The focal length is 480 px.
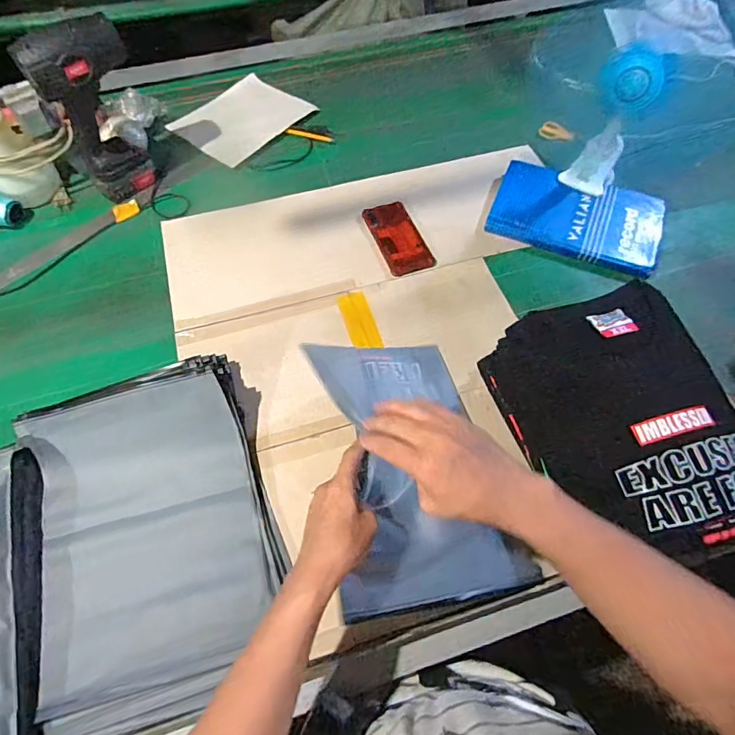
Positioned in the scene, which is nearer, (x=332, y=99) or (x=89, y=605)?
(x=89, y=605)

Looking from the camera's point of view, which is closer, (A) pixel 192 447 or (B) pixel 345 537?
(B) pixel 345 537

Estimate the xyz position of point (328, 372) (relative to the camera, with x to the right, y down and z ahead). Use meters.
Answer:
(-0.050, 0.004, 0.573)

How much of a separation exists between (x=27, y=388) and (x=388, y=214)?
67.4 centimetres

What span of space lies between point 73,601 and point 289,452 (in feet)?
0.991

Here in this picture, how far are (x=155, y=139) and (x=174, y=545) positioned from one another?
820mm

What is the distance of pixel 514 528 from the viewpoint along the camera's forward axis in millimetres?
423

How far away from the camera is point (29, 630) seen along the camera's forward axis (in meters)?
0.524

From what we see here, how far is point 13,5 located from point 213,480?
1842mm

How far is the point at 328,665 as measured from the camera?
0.541 metres

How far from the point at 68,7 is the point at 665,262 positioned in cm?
195.7

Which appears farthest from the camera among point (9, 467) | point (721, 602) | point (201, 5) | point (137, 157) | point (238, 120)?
point (201, 5)

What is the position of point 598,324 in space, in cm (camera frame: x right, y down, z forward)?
(27.8, -5.4, 59.4)

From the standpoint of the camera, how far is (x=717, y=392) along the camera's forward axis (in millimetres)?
594

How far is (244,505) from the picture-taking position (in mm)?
610

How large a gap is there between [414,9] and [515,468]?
1.772m

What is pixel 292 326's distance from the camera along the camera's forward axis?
76.5cm

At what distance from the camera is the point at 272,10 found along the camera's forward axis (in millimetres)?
1594

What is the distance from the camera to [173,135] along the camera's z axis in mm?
964

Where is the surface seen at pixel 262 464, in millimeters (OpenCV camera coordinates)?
(-147, 132, 652)

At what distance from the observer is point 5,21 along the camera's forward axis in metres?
1.449

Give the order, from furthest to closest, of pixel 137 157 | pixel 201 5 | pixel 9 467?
pixel 201 5 > pixel 137 157 > pixel 9 467
